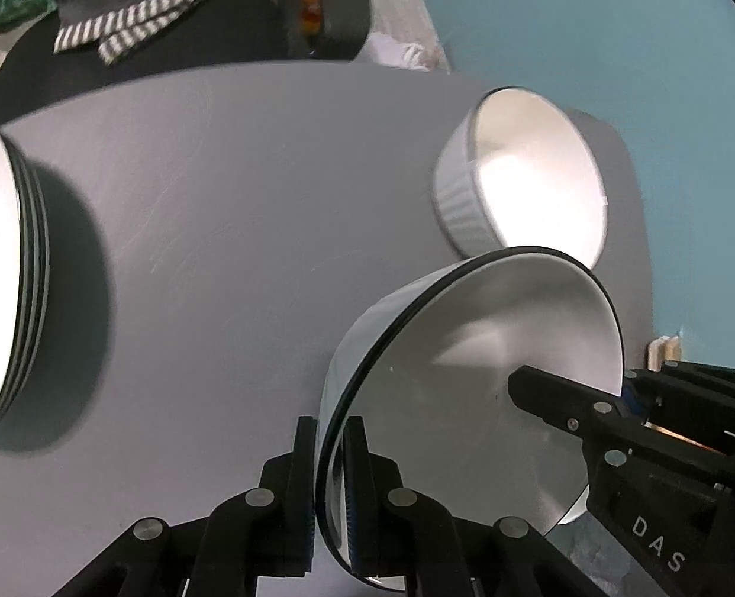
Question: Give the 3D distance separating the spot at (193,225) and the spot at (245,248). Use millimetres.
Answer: Roughly 31 millimetres.

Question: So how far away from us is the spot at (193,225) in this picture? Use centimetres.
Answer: Approximately 17.0 centimetres.

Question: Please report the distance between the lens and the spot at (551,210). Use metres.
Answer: 0.226 metres, roughly.

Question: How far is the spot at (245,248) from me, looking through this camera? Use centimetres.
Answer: Its depth is about 18.0 centimetres.

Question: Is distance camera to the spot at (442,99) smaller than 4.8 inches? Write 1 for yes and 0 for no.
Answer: 0

